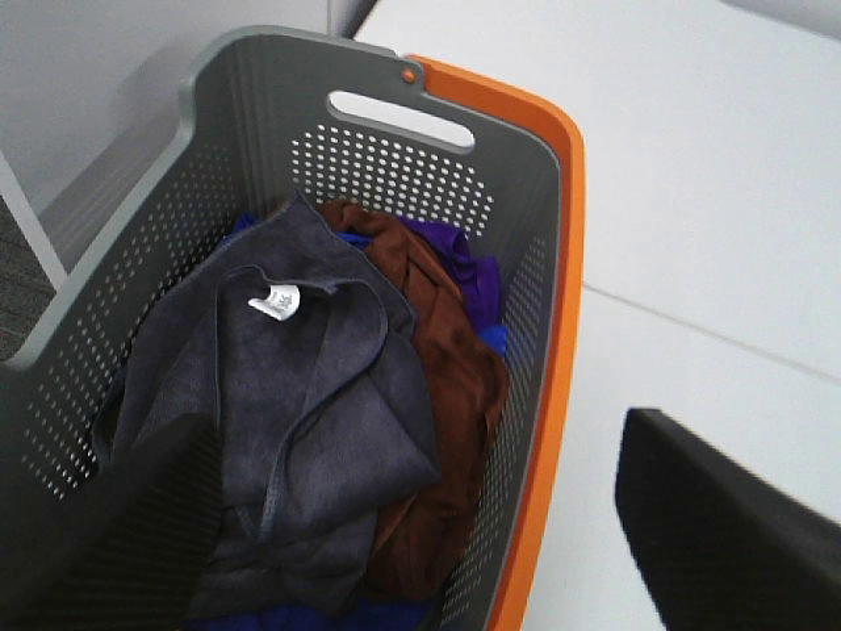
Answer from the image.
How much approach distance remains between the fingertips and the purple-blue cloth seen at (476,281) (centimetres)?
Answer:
42.0
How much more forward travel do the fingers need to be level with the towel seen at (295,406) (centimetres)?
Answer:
26.2
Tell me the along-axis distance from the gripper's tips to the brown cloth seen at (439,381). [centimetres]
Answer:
29.2
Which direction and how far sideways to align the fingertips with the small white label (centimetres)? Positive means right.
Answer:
-9.1
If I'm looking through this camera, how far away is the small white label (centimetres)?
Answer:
43.0
